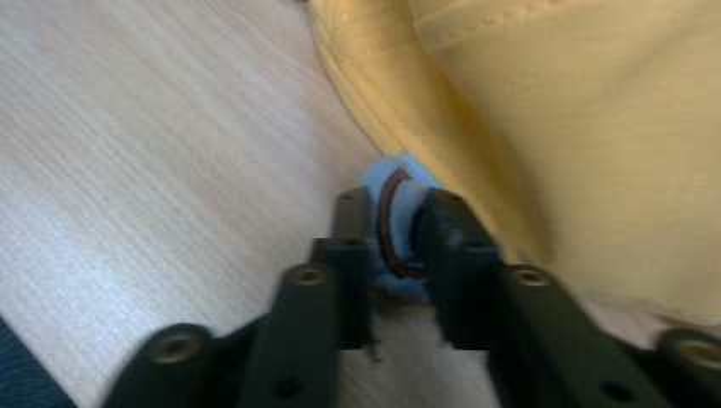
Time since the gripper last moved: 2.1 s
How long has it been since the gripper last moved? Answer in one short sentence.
It has been 2.1 s since the gripper last moved.

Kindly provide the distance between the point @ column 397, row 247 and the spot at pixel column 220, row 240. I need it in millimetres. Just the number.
54

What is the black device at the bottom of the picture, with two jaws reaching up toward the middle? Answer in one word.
Gripper

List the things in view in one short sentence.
A black gripper, a light-blue item with a dark brown stripe, a yellow fabric item with stitching, and a light wood-look surface are in view.

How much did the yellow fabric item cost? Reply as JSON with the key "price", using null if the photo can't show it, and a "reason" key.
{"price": null, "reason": "The photo doesn't show what the yellow fabric item cost."}

